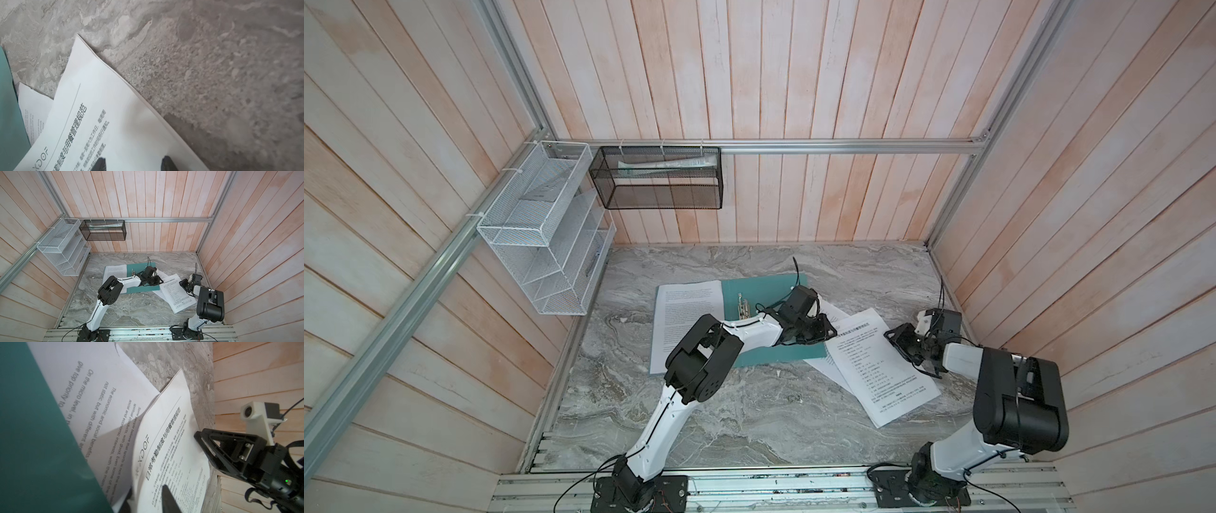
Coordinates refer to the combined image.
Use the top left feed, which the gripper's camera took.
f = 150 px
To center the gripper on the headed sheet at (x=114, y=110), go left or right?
Left
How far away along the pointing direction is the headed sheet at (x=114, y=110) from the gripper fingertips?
3.4 centimetres
